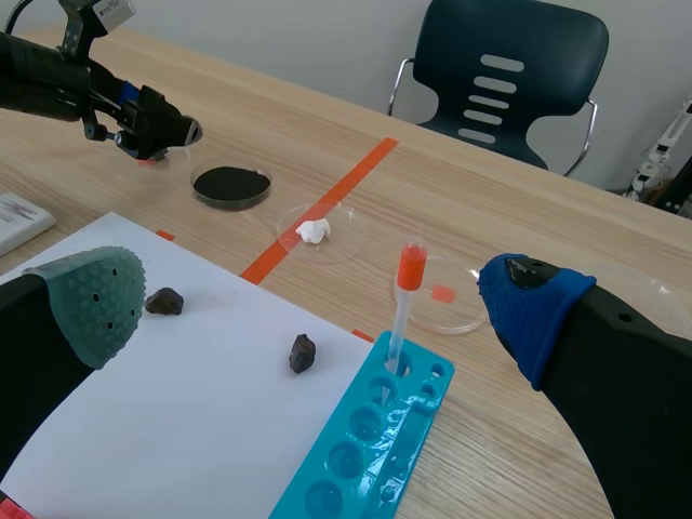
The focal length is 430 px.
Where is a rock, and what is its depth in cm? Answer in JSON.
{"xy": [301, 359], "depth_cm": 31.9}
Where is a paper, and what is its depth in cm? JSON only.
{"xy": [198, 424], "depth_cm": 28.9}
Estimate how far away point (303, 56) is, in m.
1.502
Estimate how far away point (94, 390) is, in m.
0.297
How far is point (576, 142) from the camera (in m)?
1.598
